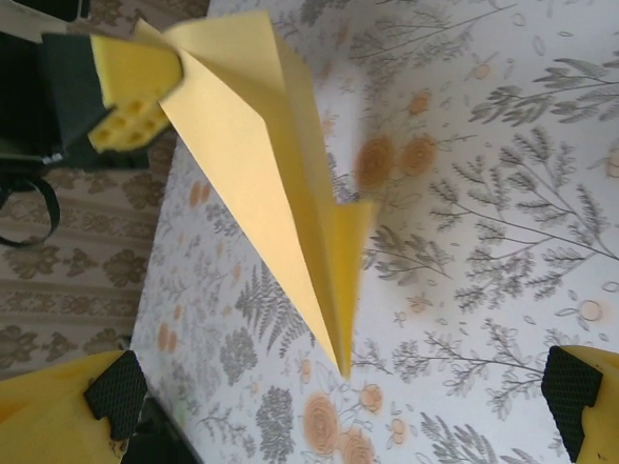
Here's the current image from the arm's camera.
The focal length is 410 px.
Right now, the plane at (264, 168) is 120 millimeters from the gripper tips.
